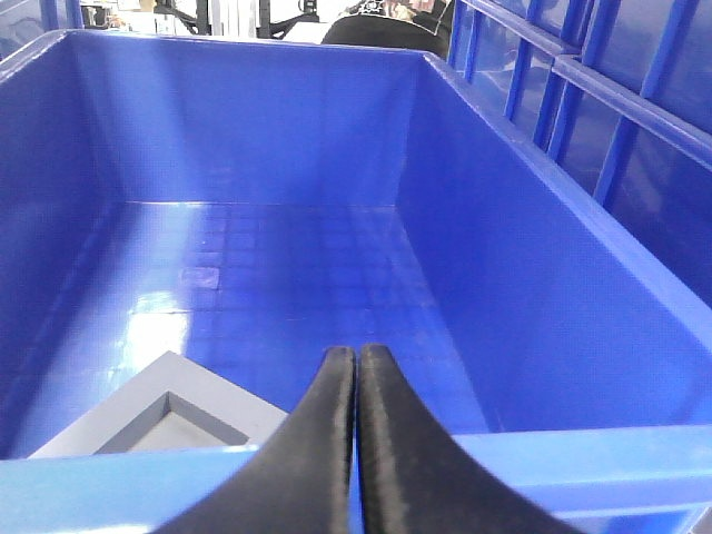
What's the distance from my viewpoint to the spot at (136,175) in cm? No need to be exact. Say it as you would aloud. Fifty-six centimetres
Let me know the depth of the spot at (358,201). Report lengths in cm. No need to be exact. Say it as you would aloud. Sixty-one centimetres
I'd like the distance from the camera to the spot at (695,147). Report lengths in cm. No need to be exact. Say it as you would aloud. Thirty-nine centimetres
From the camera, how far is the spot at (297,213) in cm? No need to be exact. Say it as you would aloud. Fifty-nine centimetres
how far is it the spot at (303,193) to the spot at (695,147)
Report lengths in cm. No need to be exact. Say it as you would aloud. Thirty-six centimetres
